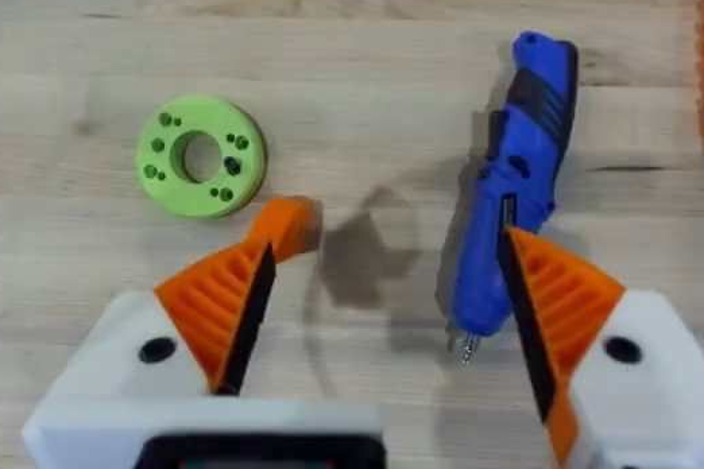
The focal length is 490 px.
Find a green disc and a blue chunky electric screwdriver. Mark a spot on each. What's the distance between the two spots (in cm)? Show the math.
Green disc: pixel (194, 116), depth: about 35.0 cm
Blue chunky electric screwdriver: pixel (533, 124), depth: about 32.1 cm
Gap in the image plane: about 23.1 cm
Depth gap = 35.0 - 32.1 = 2.9 cm
Straight-line distance = sqrt(gap in the image plane^2 + depth gap^2) = sqrt(23.1^2 + 2.9^2) = 23.3 cm
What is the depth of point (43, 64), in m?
0.38
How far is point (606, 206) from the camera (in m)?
0.36
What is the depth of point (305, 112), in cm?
36.6
